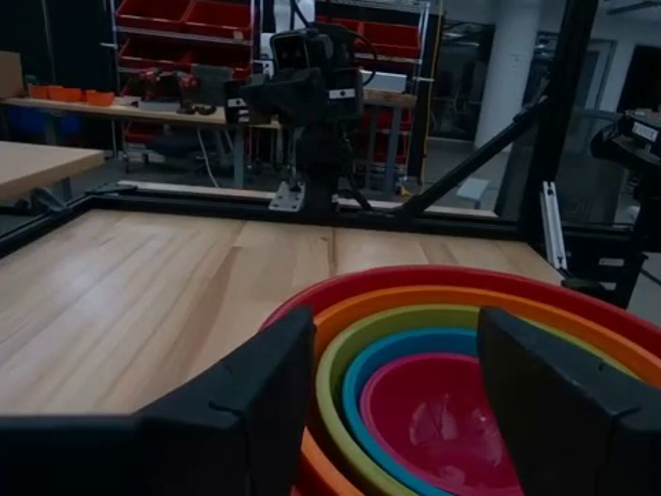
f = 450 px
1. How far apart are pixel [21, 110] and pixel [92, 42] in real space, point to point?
140.2 cm
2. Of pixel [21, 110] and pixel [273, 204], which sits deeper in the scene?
Pixel [21, 110]
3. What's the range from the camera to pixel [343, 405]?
23.4 cm
